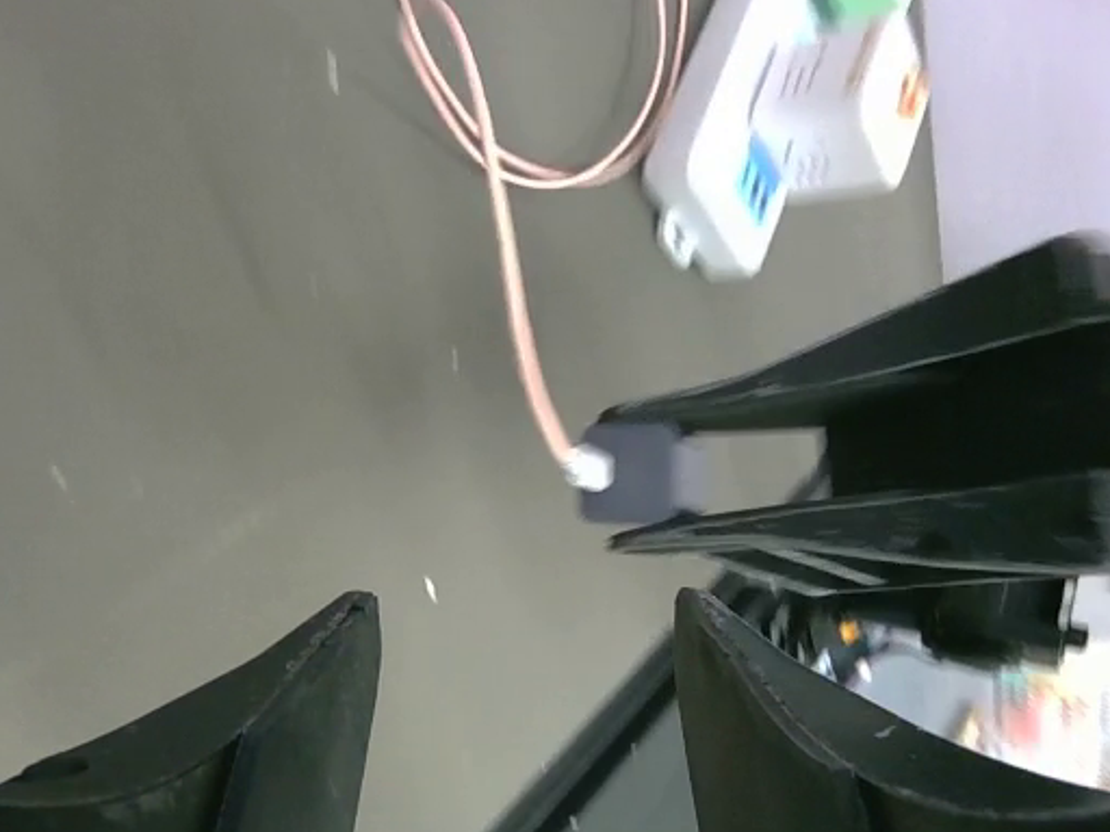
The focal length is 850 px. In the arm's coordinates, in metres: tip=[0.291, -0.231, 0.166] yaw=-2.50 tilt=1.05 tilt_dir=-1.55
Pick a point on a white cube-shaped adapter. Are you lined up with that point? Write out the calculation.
White cube-shaped adapter: at (842, 100)
Spot straight below the gripper: (176, 536)
Error right in the picture ≈ 0.267 m
Error up in the picture ≈ 0.175 m
Picture right, in the arm's axes = (cos(yaw), sin(yaw)) = (cos(-2.50), sin(-2.50)) = (-0.801, -0.598)
Picture up, in the arm's axes = (-sin(yaw), cos(yaw)) = (0.598, -0.801)
Move = error right × picture right + error up × picture up = 0.267 × (-0.801, -0.598) + 0.175 × (0.598, -0.801) = (-0.109, -0.300) m
Target = tip + move = (0.291, -0.231) + (-0.109, -0.300) = (0.182, -0.531) m
Distance to move = √((-0.109)² + (-0.300)²) = 0.319 m
Lined up (within 0.02 m)? 0.319 ≥ 0.02, so no
